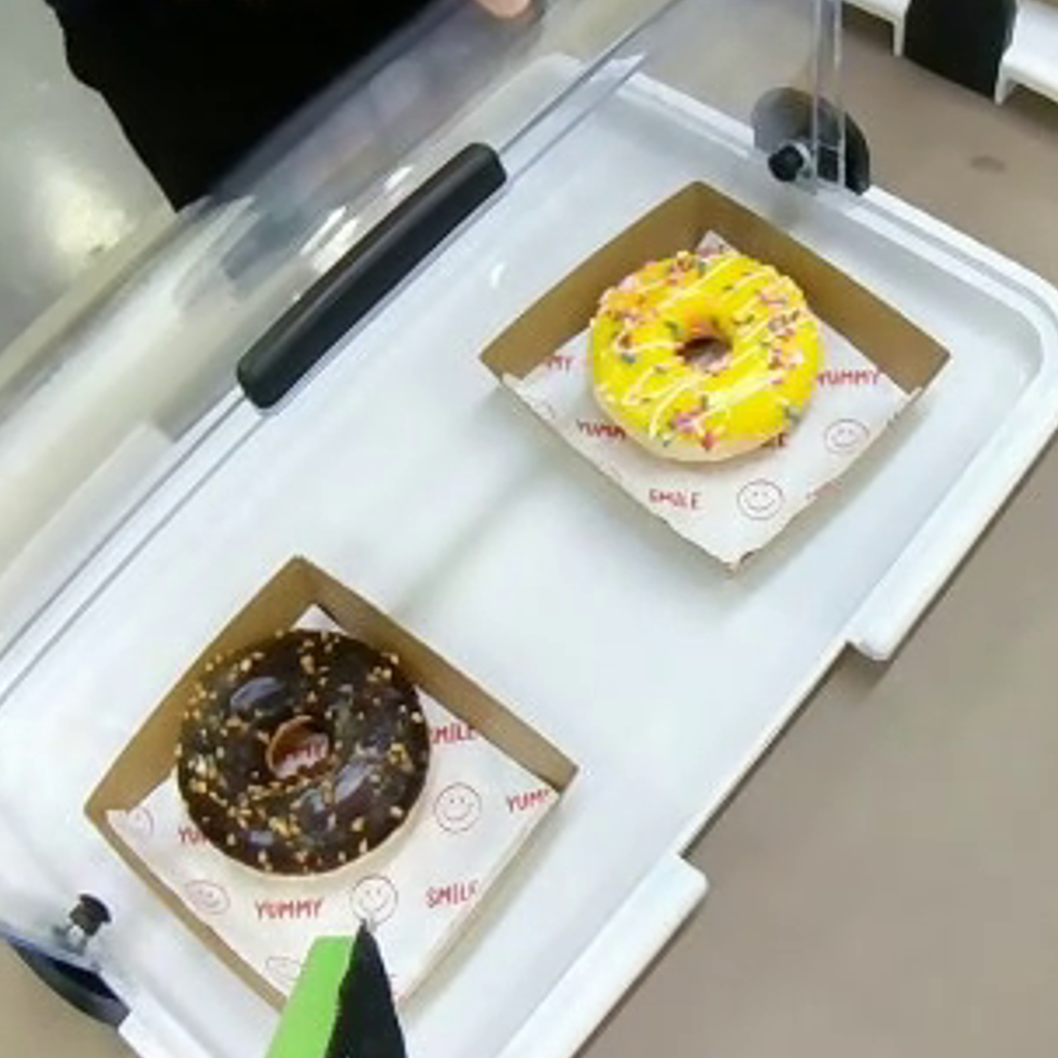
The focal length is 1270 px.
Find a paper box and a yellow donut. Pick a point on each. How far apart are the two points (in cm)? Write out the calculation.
Paper box: at (741, 504), depth ≈ 49.6 cm
Yellow donut: at (710, 336), depth ≈ 51.8 cm
Offset across the image ≈ 7.1 cm
Depth offset = 51.8 - 49.6 = 2.2 cm
Total distance = √(offset across the image² + depth offset²) = √(7.1² + 2.2²) = 7.4 cm
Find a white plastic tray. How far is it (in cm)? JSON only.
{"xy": [399, 469], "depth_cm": 50.9}
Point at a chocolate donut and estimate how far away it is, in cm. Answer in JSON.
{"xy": [305, 724], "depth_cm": 43.1}
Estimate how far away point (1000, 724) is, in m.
0.457
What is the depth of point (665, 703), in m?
0.461
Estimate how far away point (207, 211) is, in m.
0.373
